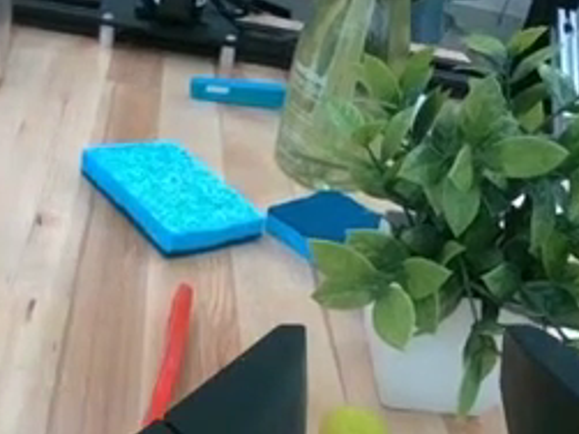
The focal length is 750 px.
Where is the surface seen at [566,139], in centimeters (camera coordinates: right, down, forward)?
(9.5, -2.6, 25.0)

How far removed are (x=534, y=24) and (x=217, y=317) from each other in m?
0.52

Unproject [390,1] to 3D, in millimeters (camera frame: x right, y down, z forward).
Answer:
(64, -133, 461)

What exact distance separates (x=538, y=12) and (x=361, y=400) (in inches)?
20.85

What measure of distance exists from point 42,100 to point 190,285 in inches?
9.18

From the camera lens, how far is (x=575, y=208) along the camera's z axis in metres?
0.25

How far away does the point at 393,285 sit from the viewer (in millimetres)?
259

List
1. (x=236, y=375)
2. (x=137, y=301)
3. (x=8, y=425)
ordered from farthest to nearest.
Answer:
(x=137, y=301) → (x=8, y=425) → (x=236, y=375)

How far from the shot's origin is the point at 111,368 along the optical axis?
316mm

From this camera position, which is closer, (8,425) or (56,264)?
(8,425)

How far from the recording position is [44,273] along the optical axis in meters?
0.36

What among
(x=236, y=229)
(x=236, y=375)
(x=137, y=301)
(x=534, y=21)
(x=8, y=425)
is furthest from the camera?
(x=534, y=21)

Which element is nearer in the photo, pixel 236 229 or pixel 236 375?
pixel 236 375

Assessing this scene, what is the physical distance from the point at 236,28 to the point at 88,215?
1.108 feet

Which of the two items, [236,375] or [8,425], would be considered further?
[8,425]

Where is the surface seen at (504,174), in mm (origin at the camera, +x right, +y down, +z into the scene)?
(70, -14, 239)

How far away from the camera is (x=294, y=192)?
492mm

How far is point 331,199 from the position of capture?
46.7 cm

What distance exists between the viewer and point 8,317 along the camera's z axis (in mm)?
332

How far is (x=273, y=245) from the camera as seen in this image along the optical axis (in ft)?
1.40

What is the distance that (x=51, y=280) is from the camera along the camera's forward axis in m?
0.36

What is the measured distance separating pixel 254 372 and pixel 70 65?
0.56 m

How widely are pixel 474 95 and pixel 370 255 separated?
0.216 ft
